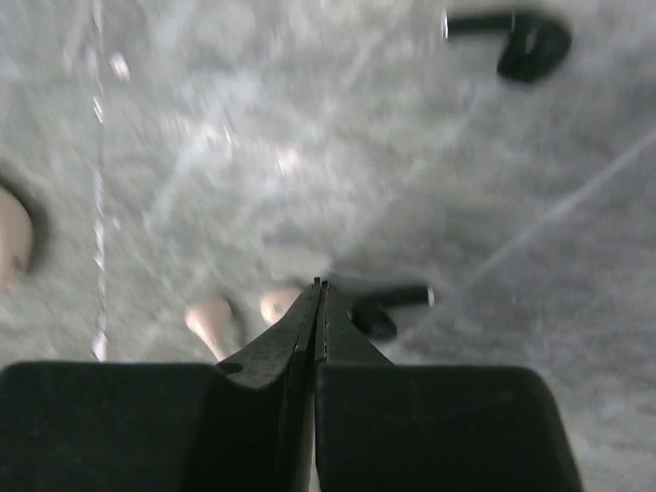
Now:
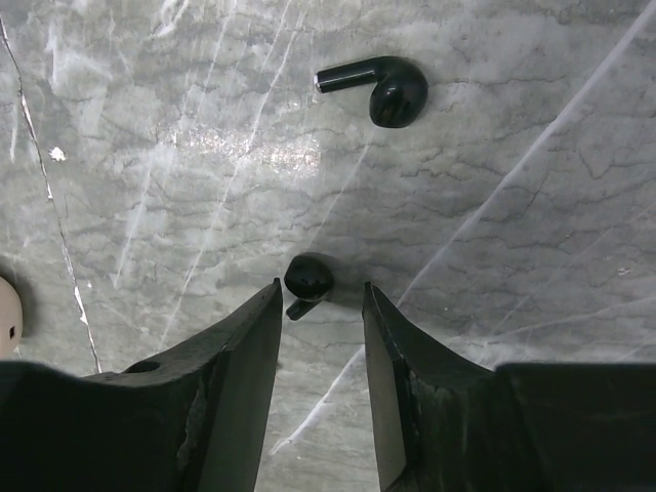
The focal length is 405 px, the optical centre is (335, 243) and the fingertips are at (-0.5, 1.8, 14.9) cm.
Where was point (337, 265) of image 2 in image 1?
[408, 235]
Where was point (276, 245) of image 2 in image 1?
[344, 205]
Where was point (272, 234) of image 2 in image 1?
[343, 191]
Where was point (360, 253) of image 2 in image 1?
[436, 225]
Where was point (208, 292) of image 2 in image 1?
[252, 248]
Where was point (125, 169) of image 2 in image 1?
[195, 95]
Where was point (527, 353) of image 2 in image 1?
[589, 359]
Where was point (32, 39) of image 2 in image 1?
out of view
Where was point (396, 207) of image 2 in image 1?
[489, 179]
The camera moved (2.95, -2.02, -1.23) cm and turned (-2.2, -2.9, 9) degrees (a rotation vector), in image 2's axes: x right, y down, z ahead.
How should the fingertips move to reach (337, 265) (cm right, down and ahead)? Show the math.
Same point in image 1: (408, 235)
Lens distortion: small
Without the rotation = (408, 235) rotated by (2.2, 2.9, -9) degrees = (426, 206)
Shift in x = 426 - 337 = 89 px
Pixels from centre = 426 - 335 = 91 px
Depth = (focal length × move right - pixels from centre × move ahead) / shift = (405 × 2.95 - 91 × (-1.23)) / 89 = (1194.75 - (-111.93)) / 89 = 1306.68 / 89 = 14.7 cm
Right of the camera = (x - centre x) × depth / focal length = (337 - 335) × 14.7 / 405 = 0.1 cm
Down from the camera = (y - centre y) × depth / focal length = (265 - 243) × 14.7 / 405 = 0.8 cm
From the fingertips = (right, down, depth) - fingertips = (0.1, 0.8, 14.7) - (-0.5, 1.8, 14.9) = (0.6, -1.0, -0.2) cm
Between the fingers? maybe
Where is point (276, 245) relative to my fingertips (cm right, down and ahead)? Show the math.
Same point in image 1: (344, 205)
Lens distortion: small
Without the rotation = (344, 205) rotated by (2.2, 2.9, -9) degrees = (357, 187)
Shift in x = 357 - 276 = 81 px
Pixels from centre = 357 - 335 = 22 px
Depth = (focal length × move right - pixels from centre × move ahead) / shift = (405 × 2.95 - 22 × (-1.23)) / 81 = (1194.75 - (-27.06)) / 81 = 1221.81 / 81 = 15.1 cm
Right of the camera = (x - centre x) × depth / focal length = (276 - 335) × 15.1 / 405 = -2.2 cm
Down from the camera = (y - centre y) × depth / focal length = (245 - 243) × 15.1 / 405 = 0.1 cm
From the fingertips = (right, down, depth) - fingertips = (-2.2, 0.1, 15.1) - (-0.5, 1.8, 14.9) = (-1.7, -1.7, 0.2) cm
Between the fingers? maybe
